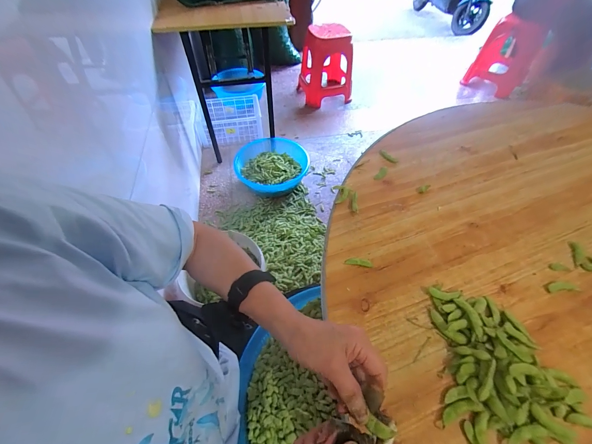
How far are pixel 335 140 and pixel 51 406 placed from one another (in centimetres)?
191.0

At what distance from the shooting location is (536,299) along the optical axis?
411 millimetres

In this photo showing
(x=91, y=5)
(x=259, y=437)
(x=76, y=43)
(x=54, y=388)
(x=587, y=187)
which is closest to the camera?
(x=54, y=388)

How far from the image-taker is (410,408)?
0.33 metres

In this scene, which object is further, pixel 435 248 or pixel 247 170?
pixel 247 170

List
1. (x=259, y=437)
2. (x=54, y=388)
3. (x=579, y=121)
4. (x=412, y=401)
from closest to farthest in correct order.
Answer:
(x=54, y=388) → (x=412, y=401) → (x=259, y=437) → (x=579, y=121)

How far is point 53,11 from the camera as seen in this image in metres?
1.03

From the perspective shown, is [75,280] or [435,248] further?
[435,248]

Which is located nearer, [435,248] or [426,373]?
[426,373]

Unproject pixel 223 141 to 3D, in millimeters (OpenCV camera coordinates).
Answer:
(-504, -559, 1871)

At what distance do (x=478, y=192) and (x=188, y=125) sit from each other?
171.8 centimetres

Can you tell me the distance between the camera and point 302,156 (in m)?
1.64

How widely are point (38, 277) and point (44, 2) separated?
4.638 feet

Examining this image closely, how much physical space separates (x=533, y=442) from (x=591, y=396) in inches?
4.14

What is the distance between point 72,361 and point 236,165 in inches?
55.76

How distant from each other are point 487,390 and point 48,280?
454 mm

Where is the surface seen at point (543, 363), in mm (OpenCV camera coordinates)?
(329, 188, 359)

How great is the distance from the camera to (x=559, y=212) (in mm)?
517

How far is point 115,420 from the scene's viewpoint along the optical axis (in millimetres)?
197

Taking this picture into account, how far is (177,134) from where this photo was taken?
162.8cm

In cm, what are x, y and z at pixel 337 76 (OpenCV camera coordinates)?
(34.9, -121.7, 225.6)

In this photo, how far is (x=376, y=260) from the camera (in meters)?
0.45

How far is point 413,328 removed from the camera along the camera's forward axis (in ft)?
1.27
